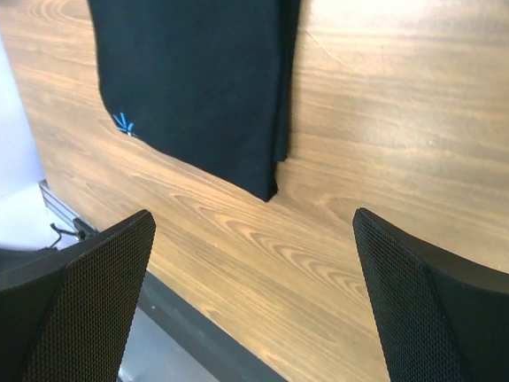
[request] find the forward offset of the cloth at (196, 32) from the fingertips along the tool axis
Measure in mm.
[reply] 180 mm
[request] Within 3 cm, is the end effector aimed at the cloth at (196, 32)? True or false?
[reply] false
